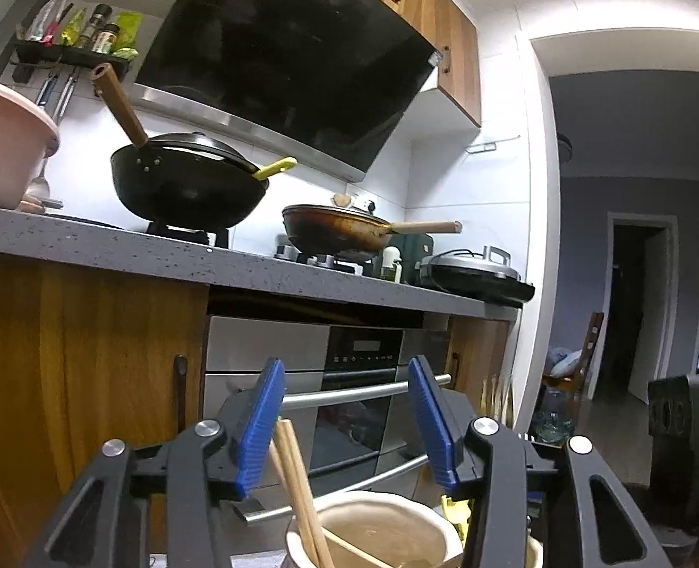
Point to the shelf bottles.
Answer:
(98, 33)

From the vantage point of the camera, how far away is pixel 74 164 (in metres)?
0.603

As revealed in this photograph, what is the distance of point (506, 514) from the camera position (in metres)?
0.050

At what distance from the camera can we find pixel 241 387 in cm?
41.9

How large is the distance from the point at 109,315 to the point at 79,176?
0.647 meters

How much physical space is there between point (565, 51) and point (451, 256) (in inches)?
48.72

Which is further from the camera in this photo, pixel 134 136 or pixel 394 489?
pixel 394 489

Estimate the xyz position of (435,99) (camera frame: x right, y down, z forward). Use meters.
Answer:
(0.332, -0.707, 1.077)

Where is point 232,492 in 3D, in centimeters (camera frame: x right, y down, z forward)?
(-2.8, 5.0, 6.4)

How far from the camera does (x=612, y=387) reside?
269.5cm

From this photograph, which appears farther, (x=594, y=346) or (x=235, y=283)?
(x=594, y=346)

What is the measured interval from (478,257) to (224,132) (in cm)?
86.6

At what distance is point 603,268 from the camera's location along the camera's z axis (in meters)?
2.723

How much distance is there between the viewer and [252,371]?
42.9 centimetres

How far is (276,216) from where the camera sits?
1.062m

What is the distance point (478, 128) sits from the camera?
1219 mm

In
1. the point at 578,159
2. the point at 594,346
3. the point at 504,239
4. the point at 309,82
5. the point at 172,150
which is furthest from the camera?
the point at 578,159

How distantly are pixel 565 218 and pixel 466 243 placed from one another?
2.754 metres
